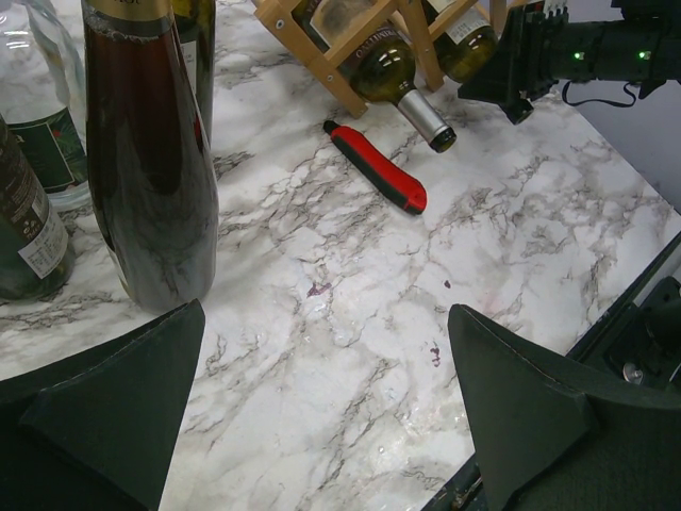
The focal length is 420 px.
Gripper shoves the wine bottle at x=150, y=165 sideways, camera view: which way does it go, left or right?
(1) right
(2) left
2
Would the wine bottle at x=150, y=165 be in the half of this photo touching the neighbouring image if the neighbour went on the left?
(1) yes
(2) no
1
